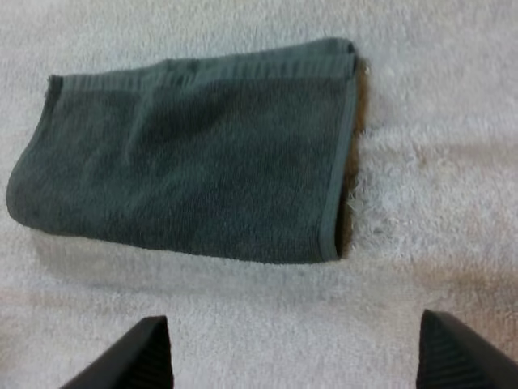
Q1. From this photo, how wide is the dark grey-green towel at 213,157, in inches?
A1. approximately 5.3 inches

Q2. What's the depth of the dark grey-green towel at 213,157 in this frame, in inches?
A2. approximately 12.7 inches

